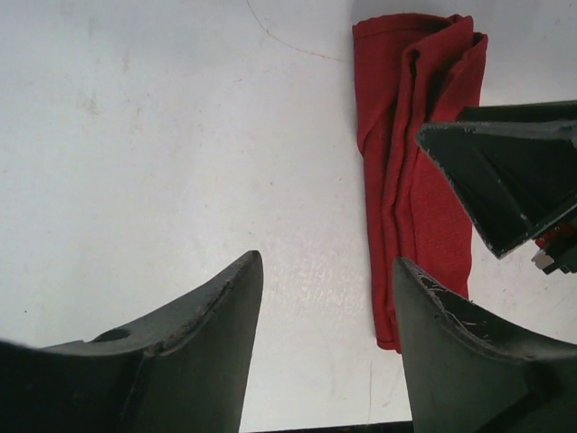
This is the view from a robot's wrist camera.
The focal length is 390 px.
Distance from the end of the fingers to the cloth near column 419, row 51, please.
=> ~6.3 inches
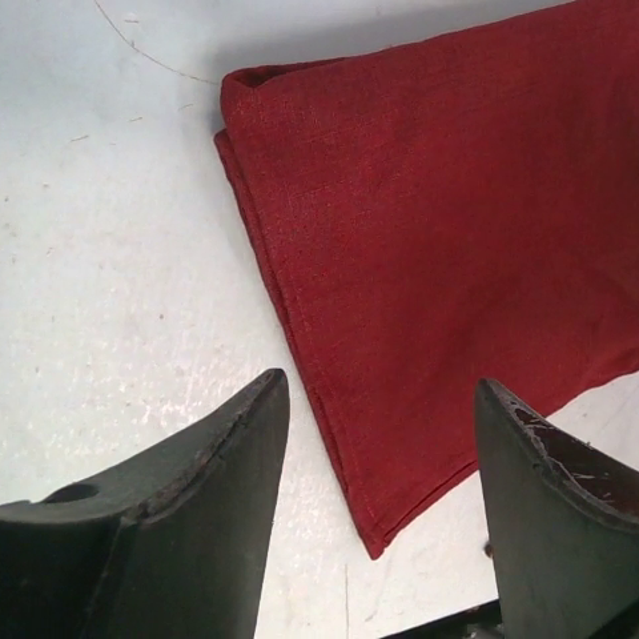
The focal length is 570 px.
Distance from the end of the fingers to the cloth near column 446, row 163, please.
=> ~5.3 inches
